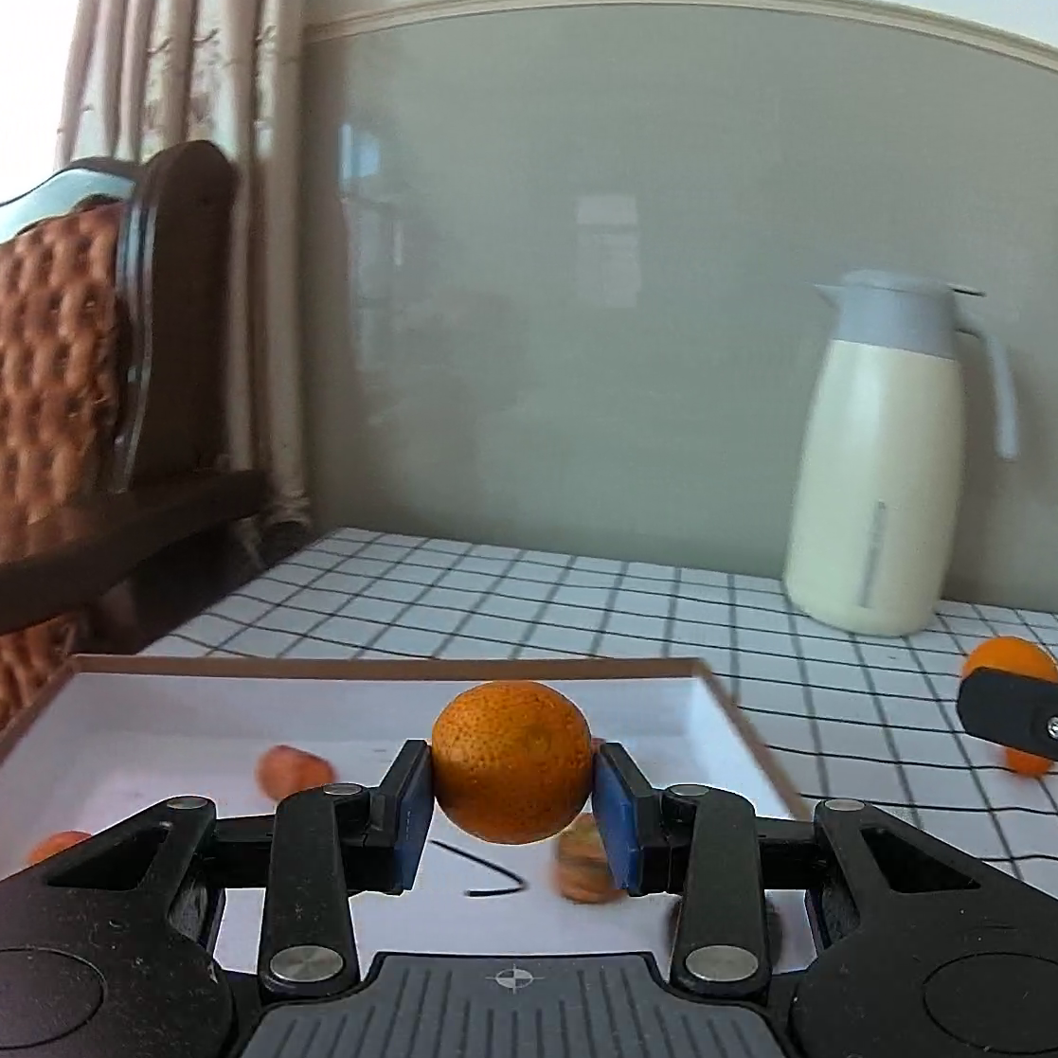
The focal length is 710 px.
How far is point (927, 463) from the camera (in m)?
0.45
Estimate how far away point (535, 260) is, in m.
0.61
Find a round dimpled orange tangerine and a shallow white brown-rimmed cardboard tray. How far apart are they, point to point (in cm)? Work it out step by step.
Round dimpled orange tangerine: pixel (511, 762), depth: about 13.4 cm
Shallow white brown-rimmed cardboard tray: pixel (715, 703), depth: about 32.7 cm
Difference in the image plane: about 9.9 cm
Depth difference = 32.7 - 13.4 = 19.3 cm
Straight-line distance = sqrt(difference in the image plane^2 + depth difference^2) = sqrt(9.9^2 + 19.3^2) = 21.7 cm
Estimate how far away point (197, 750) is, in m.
0.33
